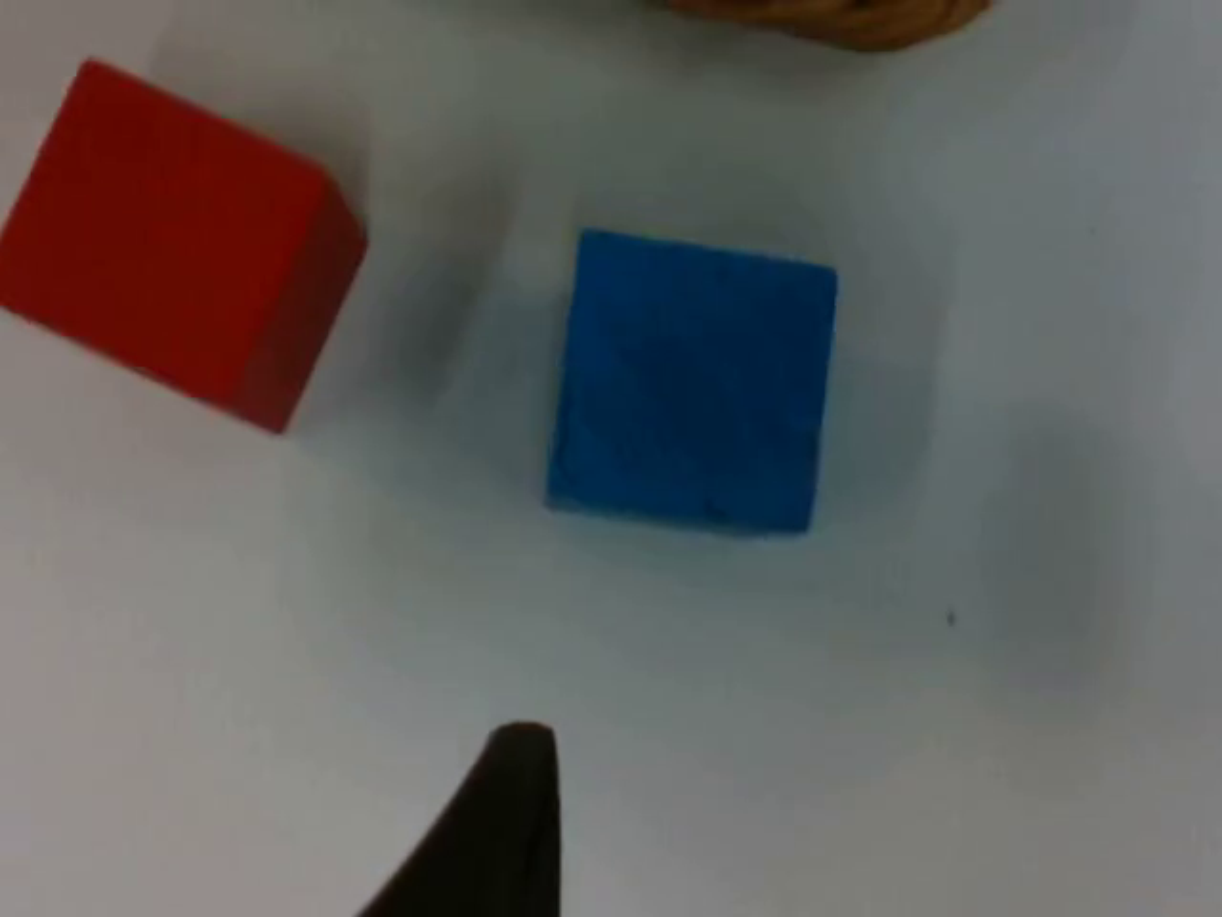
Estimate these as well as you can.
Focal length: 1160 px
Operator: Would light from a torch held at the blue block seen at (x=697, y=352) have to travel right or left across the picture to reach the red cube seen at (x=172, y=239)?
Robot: Left
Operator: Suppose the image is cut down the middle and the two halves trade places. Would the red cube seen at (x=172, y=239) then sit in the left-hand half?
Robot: No
